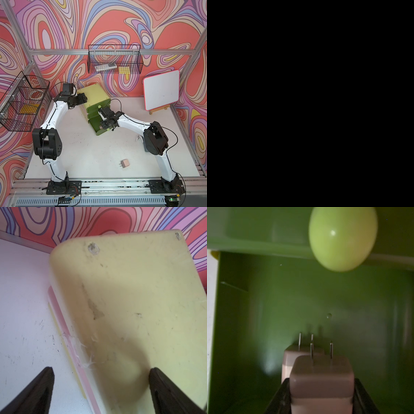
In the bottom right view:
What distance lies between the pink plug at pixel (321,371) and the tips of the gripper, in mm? 28 millimeters.
